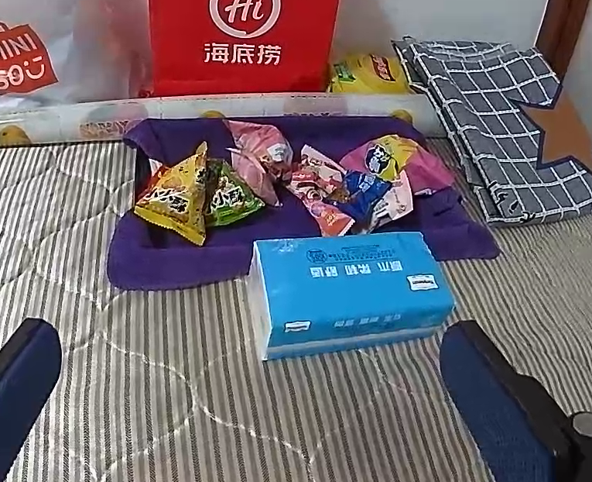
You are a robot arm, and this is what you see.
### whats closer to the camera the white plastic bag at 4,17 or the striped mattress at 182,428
The striped mattress is nearer.

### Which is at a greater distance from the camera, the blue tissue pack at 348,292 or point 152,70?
Point 152,70, by depth.

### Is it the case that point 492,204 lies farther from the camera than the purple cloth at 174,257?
yes

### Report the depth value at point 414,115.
60.5 centimeters or so.

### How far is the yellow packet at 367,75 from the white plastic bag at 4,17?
Estimated: 48.7 centimeters.

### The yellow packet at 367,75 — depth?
The camera is 65.1 centimeters from the yellow packet at 367,75.

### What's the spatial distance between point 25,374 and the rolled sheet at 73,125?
Best guess: 48.9 centimeters.

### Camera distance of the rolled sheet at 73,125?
Maybe 50.1 centimeters.

